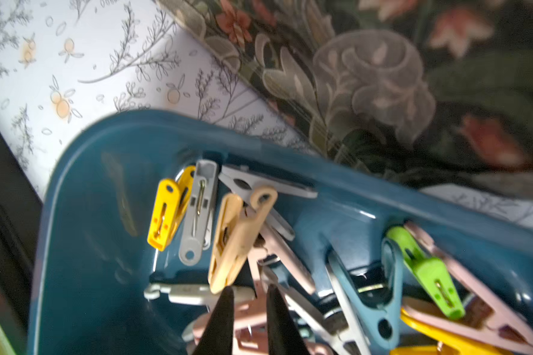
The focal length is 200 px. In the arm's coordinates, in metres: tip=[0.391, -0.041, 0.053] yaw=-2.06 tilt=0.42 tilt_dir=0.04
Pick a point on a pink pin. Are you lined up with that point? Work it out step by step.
Pink pin: pixel (245, 311)
Where the gripper would land: (257, 270)
Offset right in the image ~ -0.007 m
Offset up in the image ~ -0.022 m
Image right, in the arm's axes = (cos(yaw), sin(yaw)) = (cos(-2.06), sin(-2.06)) = (-0.470, -0.883)
Image up, in the arm's axes = (-sin(yaw), cos(yaw)) = (0.883, -0.470)
Move = offset right * image right + offset up * image up = -0.007 * (-0.470, -0.883) + (-0.022) * (0.883, -0.470) = (-0.016, 0.017) m
Goal = tip + move = (0.391, -0.041) + (-0.016, 0.017) = (0.375, -0.024) m
Distance to move = sqrt((-0.016)**2 + 0.017**2) = 0.023 m
Lined up (within 0.02 m)? 0.023 >= 0.02, so no
